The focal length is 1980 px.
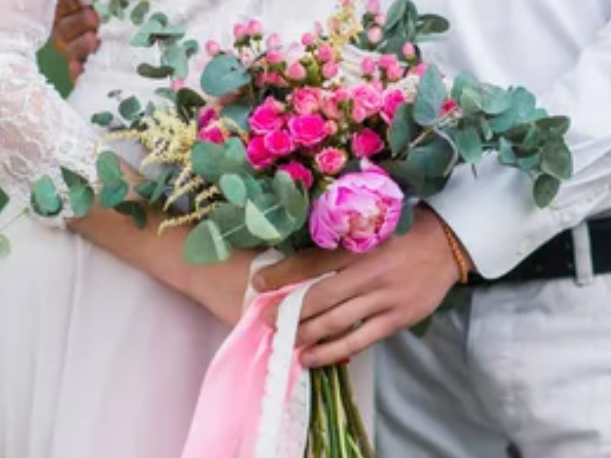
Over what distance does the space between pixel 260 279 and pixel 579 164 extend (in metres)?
0.33

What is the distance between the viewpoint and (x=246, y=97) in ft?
6.15

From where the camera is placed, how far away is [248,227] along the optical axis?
1.77 metres

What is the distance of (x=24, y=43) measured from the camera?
2.03 meters

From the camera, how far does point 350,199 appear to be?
178 cm

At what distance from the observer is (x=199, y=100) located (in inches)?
73.8

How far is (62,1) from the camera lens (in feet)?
7.62

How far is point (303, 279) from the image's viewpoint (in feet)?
6.30

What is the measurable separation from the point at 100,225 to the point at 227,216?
0.31 m

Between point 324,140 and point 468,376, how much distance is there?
1.51 ft

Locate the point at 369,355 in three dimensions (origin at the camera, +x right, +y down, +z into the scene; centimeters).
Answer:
(7, 14, 214)

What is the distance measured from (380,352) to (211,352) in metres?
0.20

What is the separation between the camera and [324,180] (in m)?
1.82

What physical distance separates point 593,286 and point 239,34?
487 mm

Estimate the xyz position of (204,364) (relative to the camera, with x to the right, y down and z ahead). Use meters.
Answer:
(-0.11, 0.15, 2.16)

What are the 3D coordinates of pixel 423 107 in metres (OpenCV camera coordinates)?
(0.11, -0.11, 1.81)

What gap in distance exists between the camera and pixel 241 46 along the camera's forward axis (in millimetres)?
1871

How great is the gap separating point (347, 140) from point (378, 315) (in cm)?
20
